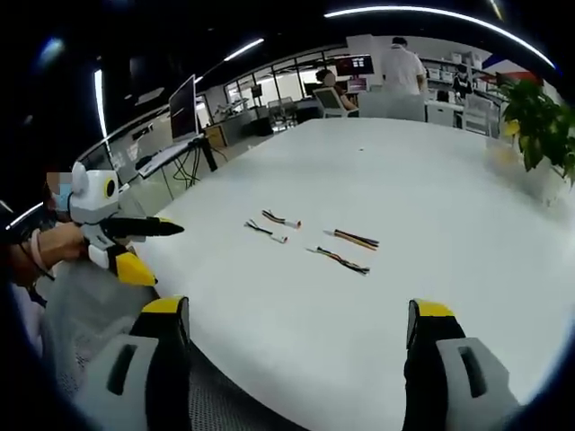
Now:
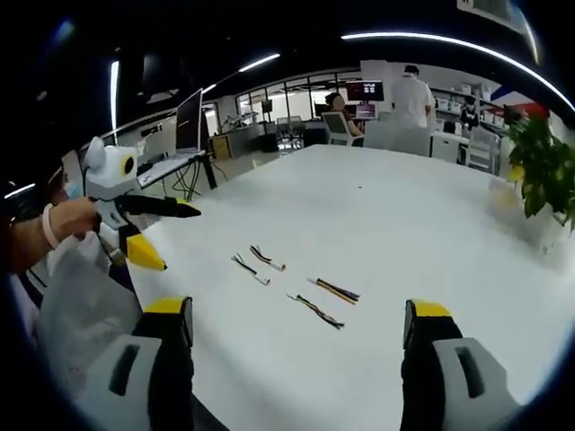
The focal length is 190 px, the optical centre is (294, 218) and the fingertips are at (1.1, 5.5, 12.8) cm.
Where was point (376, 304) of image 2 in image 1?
[397, 250]
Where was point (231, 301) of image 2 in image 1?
[249, 263]
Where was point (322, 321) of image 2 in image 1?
[346, 268]
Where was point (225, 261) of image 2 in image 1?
[239, 228]
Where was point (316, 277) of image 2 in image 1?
[333, 229]
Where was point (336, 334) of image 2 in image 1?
[361, 280]
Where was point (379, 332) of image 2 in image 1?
[404, 275]
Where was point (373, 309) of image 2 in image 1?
[394, 254]
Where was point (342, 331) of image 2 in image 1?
[367, 276]
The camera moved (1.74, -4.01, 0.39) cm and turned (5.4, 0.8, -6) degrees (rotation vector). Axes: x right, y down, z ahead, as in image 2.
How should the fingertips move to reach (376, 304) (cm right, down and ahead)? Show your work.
In image 1: (397, 250)
Lens distortion: too large to triangulate
Depth ≈ 21.7 cm
Right of the camera ≈ 11.0 cm
Down from the camera ≈ 11.5 cm
From the fingertips = (right, down, depth) − fingertips = (11.0, 11.5, 21.7) − (1.1, 5.5, 12.8) = (9.9, 6.0, 8.9) cm
Between the fingers? no
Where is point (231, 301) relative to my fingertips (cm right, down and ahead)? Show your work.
In image 1: (249, 263)
Lens distortion: too large to triangulate
Depth ≈ 25.1 cm
Right of the camera ≈ -9.3 cm
Down from the camera ≈ 12.2 cm
From the fingertips = (right, down, depth) − fingertips = (-9.3, 12.2, 25.1) − (1.1, 5.5, 12.8) = (-10.4, 6.7, 12.3) cm
Between the fingers? no
